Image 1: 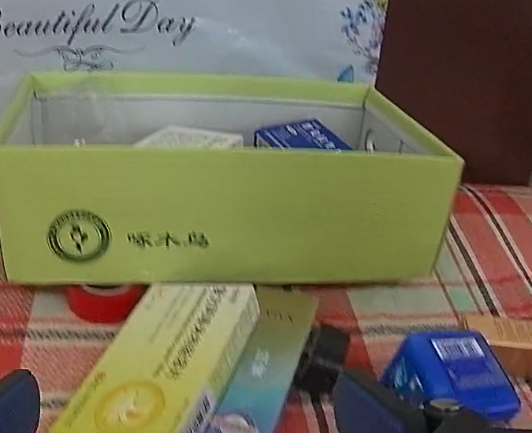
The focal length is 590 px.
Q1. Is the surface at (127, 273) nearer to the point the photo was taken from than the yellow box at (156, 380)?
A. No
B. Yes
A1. A

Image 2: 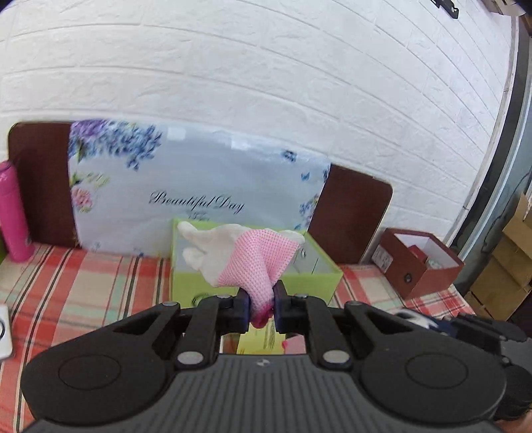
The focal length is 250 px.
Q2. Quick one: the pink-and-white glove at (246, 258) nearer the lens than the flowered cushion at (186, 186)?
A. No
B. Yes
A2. B

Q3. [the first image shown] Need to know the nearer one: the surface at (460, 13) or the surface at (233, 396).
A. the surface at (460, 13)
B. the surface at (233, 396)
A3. B

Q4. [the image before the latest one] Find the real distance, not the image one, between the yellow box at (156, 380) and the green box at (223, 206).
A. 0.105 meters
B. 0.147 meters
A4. A

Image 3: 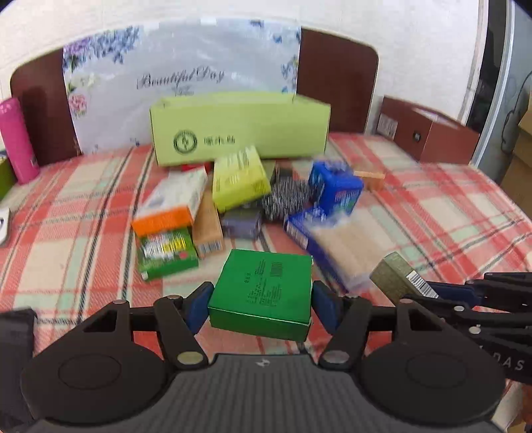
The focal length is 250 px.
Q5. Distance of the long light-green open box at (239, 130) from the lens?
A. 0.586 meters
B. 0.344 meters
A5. B

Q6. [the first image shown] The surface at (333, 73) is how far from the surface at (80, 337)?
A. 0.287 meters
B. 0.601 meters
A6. A

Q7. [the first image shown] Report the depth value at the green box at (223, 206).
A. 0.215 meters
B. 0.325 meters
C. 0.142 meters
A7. B

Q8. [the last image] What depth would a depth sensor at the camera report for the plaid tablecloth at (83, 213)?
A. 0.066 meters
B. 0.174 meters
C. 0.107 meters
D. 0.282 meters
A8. D

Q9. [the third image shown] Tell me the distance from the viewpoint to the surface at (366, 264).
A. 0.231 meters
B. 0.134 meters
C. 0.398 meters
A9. A

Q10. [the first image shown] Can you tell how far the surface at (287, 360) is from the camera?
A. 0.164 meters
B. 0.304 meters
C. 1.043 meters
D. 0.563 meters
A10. B

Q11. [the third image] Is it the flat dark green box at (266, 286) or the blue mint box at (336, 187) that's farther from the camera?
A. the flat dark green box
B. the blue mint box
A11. B

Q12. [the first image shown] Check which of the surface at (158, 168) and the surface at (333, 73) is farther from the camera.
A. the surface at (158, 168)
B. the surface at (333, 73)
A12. B

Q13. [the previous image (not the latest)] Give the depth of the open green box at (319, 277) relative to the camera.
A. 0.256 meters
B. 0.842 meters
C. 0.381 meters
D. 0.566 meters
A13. C

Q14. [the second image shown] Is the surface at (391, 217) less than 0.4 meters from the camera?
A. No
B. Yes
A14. A

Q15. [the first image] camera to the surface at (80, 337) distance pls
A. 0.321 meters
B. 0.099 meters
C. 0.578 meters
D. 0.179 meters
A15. A

